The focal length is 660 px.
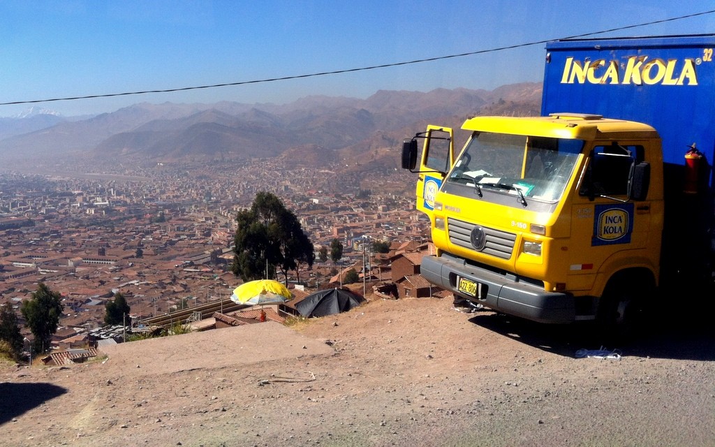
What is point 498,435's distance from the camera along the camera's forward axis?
14.8ft

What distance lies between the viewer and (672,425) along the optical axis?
4.71m

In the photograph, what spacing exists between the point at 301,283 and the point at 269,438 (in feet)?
75.2

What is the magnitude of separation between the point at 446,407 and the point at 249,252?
72.0ft

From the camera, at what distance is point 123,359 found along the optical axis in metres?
6.75

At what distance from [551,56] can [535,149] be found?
6.97 ft

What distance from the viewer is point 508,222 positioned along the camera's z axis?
20.8 feet

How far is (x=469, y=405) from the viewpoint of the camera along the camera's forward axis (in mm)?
5125

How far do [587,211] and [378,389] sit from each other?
2.57 metres

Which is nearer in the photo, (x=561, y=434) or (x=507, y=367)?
(x=561, y=434)

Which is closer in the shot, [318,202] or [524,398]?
[524,398]

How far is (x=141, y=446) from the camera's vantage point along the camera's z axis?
432 cm

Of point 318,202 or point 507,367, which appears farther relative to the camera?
point 318,202

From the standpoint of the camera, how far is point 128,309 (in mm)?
25656

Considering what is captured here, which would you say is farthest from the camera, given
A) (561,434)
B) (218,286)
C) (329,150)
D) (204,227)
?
(329,150)

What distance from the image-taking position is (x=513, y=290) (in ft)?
20.9

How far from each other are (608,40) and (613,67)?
1.04ft

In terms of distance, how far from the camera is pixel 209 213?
187 ft

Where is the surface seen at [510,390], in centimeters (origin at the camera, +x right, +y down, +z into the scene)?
(128, 139, 551)

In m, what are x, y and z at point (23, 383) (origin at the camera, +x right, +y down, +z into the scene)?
(-3.03, 1.45, 5.96)

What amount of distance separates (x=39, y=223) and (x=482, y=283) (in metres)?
51.5

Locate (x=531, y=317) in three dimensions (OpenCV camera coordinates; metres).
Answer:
(1.65, 0.89, 6.26)

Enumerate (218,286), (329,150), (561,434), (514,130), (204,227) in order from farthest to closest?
(329,150)
(204,227)
(218,286)
(514,130)
(561,434)
